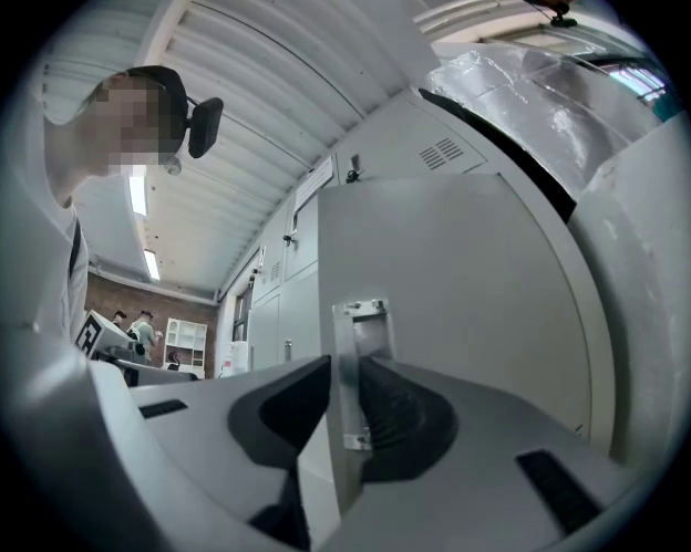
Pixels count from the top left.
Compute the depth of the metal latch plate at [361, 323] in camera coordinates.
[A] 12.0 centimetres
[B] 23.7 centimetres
A
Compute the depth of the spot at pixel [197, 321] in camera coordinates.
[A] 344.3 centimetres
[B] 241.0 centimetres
A
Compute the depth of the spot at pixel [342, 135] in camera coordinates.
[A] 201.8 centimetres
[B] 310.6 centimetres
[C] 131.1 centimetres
C
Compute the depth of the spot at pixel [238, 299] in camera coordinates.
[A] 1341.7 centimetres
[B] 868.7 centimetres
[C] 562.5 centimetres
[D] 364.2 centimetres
D
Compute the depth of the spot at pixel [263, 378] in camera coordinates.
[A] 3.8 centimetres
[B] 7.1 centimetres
B
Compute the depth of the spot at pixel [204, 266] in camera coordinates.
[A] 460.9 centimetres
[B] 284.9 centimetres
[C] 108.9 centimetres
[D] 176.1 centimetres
B
